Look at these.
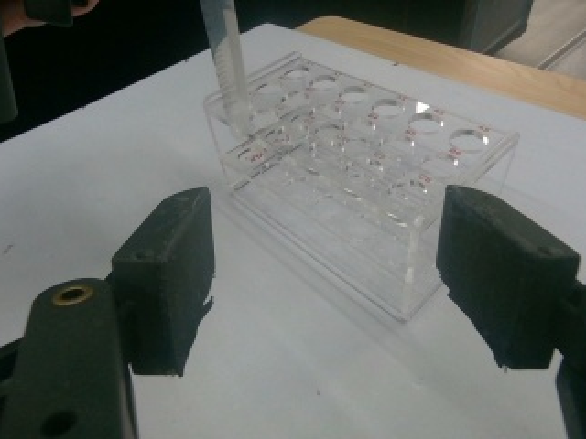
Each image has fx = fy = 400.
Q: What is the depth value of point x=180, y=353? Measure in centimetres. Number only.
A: 7.7
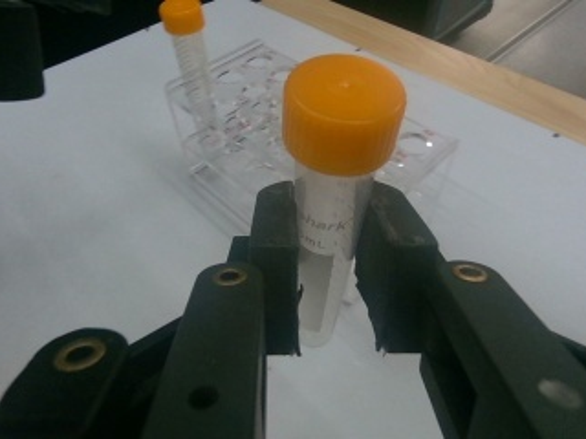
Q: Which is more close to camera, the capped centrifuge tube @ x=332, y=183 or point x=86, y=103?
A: capped centrifuge tube @ x=332, y=183
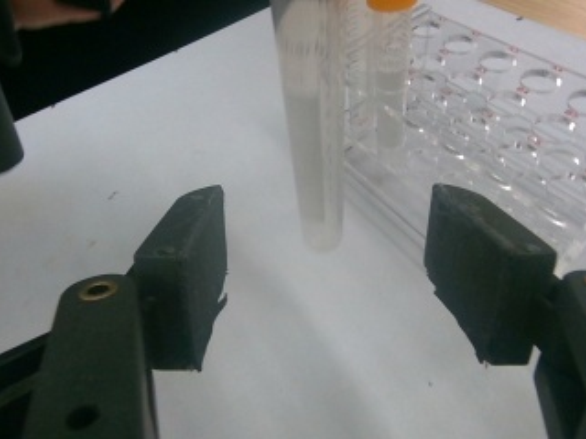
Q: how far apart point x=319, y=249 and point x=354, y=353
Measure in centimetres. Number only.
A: 6.3
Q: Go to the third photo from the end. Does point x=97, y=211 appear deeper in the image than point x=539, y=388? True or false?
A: true
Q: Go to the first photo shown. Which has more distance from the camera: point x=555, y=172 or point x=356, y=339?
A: point x=555, y=172
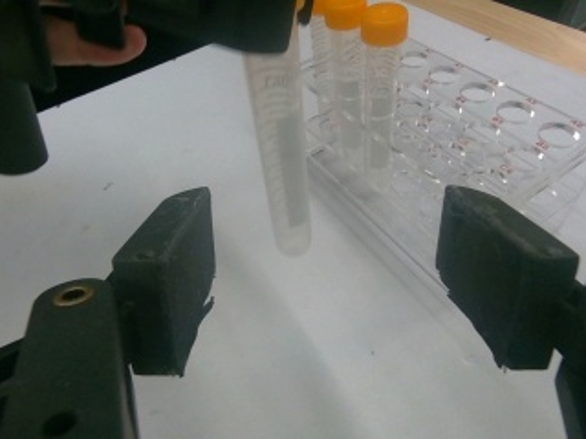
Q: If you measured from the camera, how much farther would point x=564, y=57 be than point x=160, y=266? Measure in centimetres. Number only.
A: 30.3
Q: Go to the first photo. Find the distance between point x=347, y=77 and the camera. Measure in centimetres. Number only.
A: 24.1
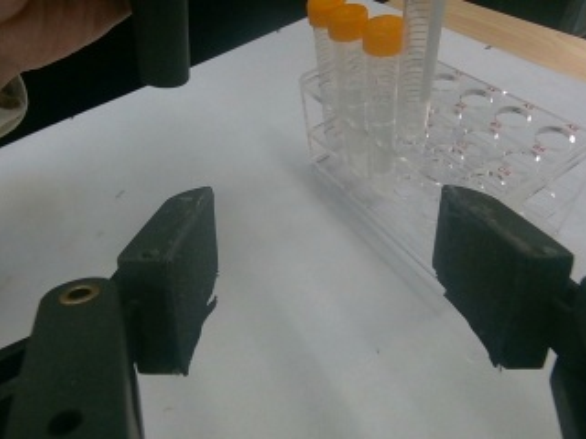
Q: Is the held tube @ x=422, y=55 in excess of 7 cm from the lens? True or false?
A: true
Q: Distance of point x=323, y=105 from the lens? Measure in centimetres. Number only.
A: 24.9
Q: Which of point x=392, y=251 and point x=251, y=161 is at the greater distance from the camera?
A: point x=251, y=161
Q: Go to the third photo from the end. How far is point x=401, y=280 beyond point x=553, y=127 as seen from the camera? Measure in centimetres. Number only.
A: 4.5
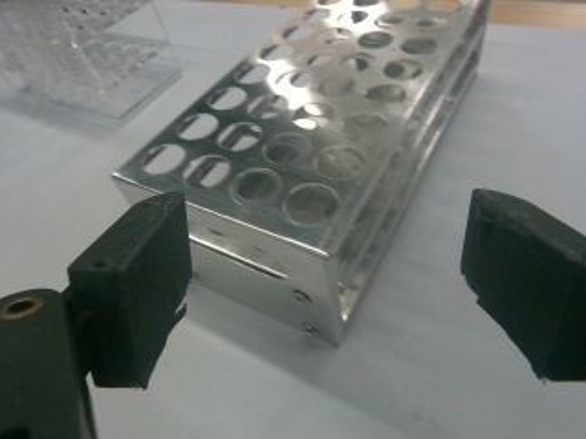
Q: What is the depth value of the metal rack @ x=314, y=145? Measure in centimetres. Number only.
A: 16.1
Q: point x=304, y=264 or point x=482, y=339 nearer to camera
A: point x=304, y=264
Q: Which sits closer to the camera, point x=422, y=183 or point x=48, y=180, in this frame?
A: point x=422, y=183
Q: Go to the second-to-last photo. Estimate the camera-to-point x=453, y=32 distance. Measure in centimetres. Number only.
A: 40.9
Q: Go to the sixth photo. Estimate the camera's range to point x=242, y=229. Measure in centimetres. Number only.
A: 14.5
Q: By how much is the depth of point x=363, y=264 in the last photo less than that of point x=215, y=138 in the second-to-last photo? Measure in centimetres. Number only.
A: 16.5
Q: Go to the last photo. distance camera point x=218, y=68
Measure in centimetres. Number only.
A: 37.0
